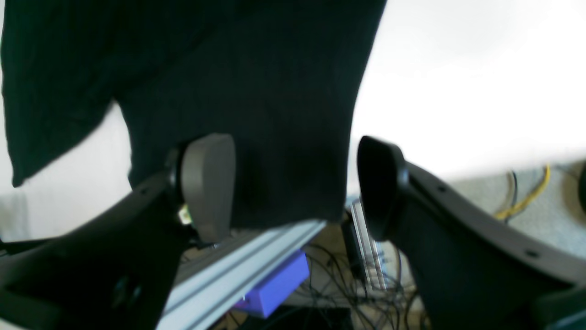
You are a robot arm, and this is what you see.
I'd like the distance from the camera to the purple box near (275, 288). In metres, please. Digits only.

0.349

